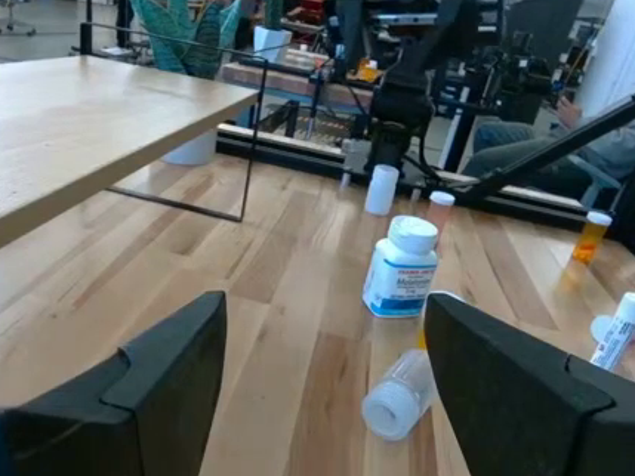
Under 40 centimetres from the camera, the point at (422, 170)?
no
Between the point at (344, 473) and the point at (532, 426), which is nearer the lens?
the point at (532, 426)
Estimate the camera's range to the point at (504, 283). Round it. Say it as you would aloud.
fifty-three centimetres
